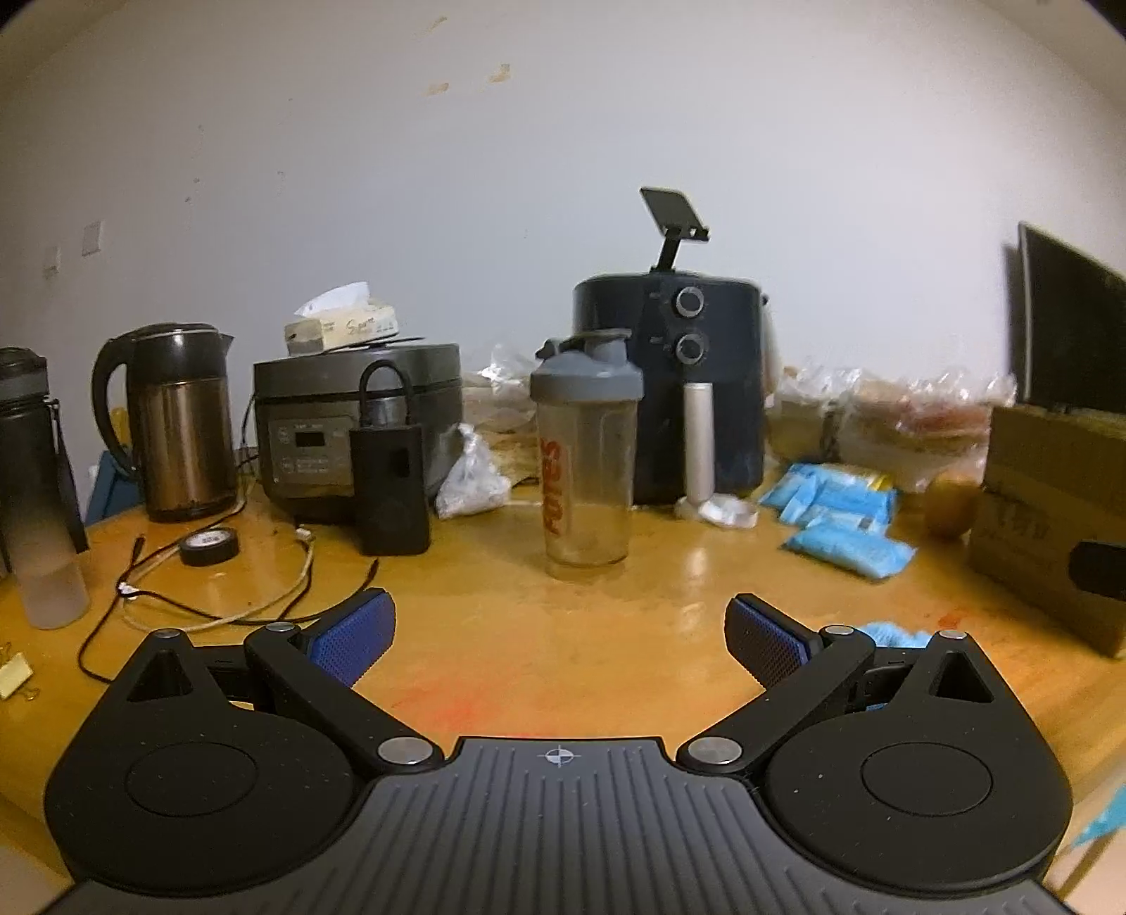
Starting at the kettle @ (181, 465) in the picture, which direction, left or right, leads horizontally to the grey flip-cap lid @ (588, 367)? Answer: right
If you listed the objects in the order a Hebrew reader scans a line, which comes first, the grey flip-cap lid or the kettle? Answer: the grey flip-cap lid
